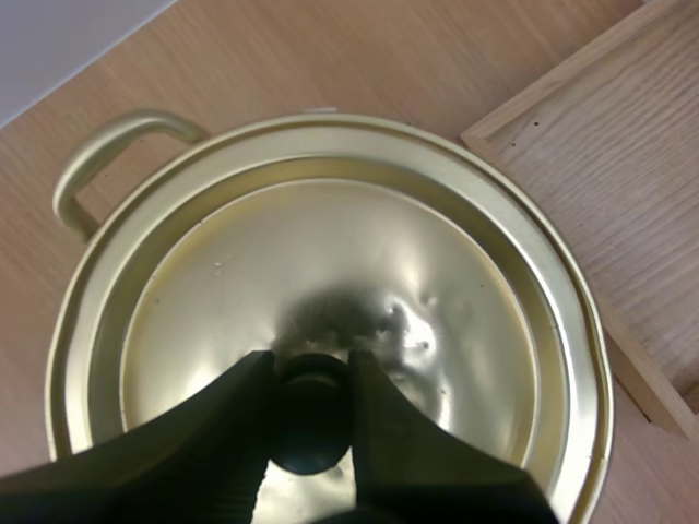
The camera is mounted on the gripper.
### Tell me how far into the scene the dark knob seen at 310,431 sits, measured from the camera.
10.9 cm

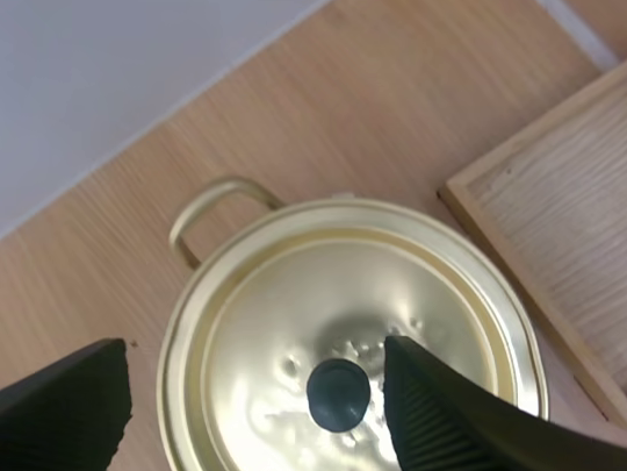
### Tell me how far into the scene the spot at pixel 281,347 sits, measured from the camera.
20.6 cm

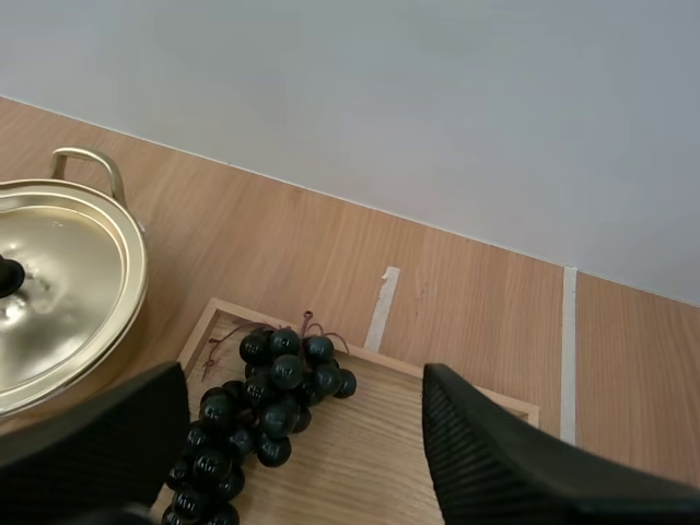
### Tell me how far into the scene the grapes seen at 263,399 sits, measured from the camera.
26.0 cm

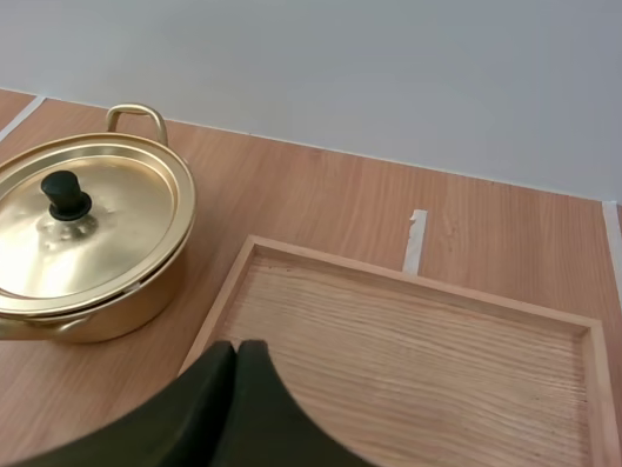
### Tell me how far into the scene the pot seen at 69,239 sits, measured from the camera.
29.0 cm

